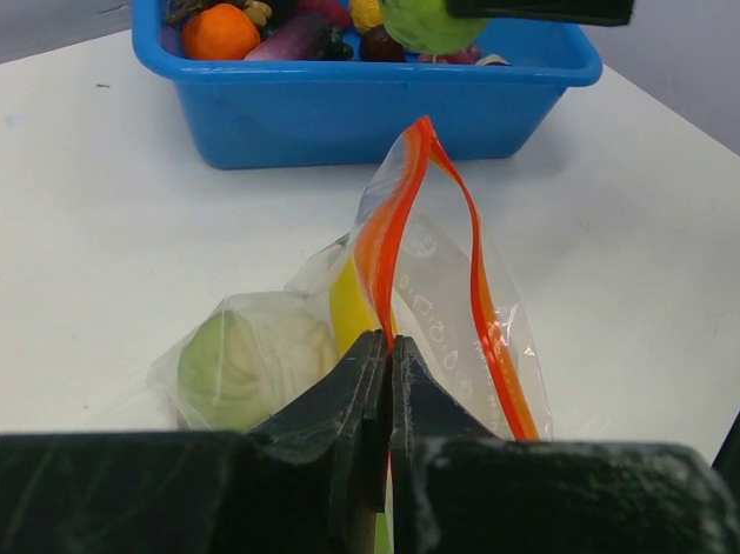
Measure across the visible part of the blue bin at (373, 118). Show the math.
Real size ≈ 32.9 cm
Edges: (173, 83), (554, 104)
Apparent size = sqrt((554 - 173)^2 + (104 - 83)^2) = 382 px
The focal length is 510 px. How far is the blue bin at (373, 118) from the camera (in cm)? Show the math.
Distance from the camera = focal length * real size / apparent size = 510 * 32.9 / 382 = 43.9 cm
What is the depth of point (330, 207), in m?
0.466
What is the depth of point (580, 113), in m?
0.638
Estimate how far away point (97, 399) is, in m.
0.335
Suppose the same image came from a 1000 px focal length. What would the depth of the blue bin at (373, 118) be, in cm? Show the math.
Distance from the camera = focal length * real size / apparent size = 1000 * 32.9 / 382 = 86.1 cm
